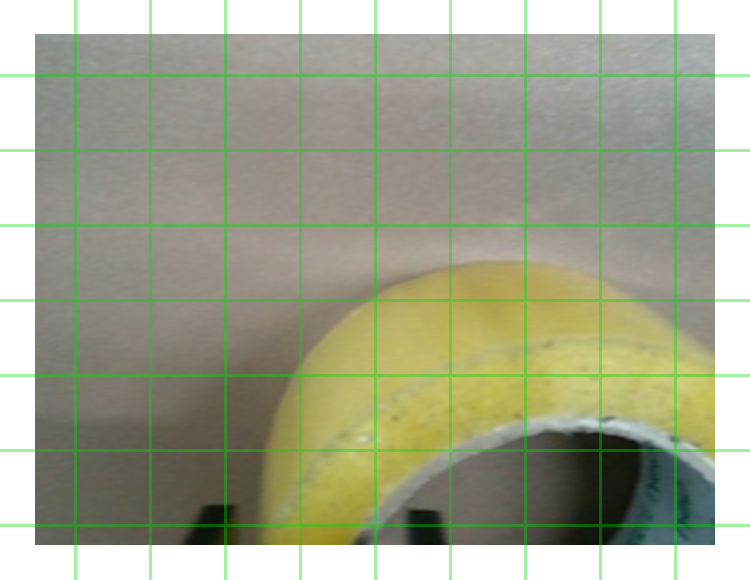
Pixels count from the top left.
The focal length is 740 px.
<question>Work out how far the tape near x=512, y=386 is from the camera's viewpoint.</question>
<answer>around 12 cm</answer>
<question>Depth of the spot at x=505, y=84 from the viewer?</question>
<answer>around 15 cm</answer>
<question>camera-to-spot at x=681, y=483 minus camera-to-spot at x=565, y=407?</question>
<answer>around 4 cm</answer>
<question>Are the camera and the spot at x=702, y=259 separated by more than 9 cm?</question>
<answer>yes</answer>
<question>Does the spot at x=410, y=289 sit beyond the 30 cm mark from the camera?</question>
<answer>no</answer>
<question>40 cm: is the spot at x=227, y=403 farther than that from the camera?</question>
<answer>no</answer>
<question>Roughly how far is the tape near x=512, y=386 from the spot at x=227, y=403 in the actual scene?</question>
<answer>around 8 cm</answer>
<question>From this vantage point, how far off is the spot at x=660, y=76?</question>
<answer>around 15 cm</answer>
